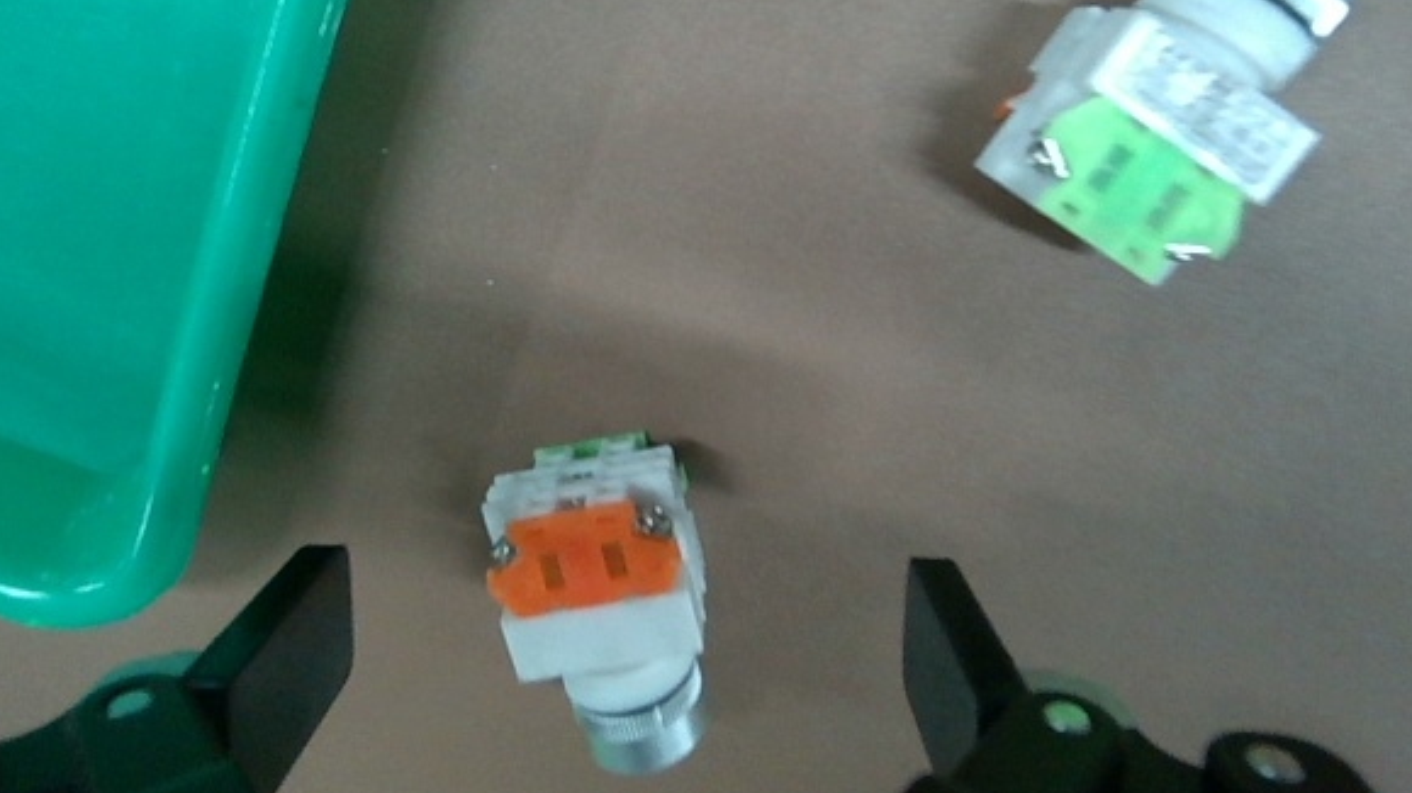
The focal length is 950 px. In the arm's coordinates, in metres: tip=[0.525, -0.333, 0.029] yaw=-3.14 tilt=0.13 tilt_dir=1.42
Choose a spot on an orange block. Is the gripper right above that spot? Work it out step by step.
Orange block: pixel (600, 597)
Spot straight below the gripper: (634, 582)
Gap right in the picture ≈ -0.007 m
Gap up in the picture ≈ -0.003 m
Picture right, in the arm's axes = (cos(yaw), sin(yaw)) = (cos(-3.14), sin(-3.14)) = (-1.000, -0.002)
Picture up, in the arm's axes = (-sin(yaw), cos(yaw)) = (0.002, -1.000)
Move = gap right × picture right + gap up × picture up = -0.007 × (-1.000, -0.002) + (-0.003) × (0.002, -1.000) = (0.007, 0.003) m
New position = tip + move = (0.525, -0.333) + (0.007, 0.003) = (0.532, -0.330) m
Distance to move = √(0.007² + 0.003²) = 0.008 m
Lined up (within 0.02 m)? 0.008 < 0.02, so yes
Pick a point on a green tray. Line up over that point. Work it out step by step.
Green tray: pixel (74, 27)
Spot straight below the gripper: (634, 582)
Gap right in the picture ≈ -0.104 m
Gap up in the picture ≈ 0.101 m
Picture right, in the arm's axes = (cos(yaw), sin(yaw)) = (cos(-3.14), sin(-3.14)) = (-1.000, -0.002)
Picture up, in the arm's axes = (-sin(yaw), cos(yaw)) = (0.002, -1.000)
Move = gap right × picture right + gap up × picture up = -0.104 × (-1.000, -0.002) + 0.101 × (0.002, -1.000) = (0.104, -0.101) m
New position = tip + move = (0.525, -0.333) + (0.104, -0.101) = (0.629, -0.434) m
Distance to move = √(0.104² + (-0.101)²) = 0.145 m
Already lined up (within 0.02 m)? 0.145 ≥ 0.02, so no
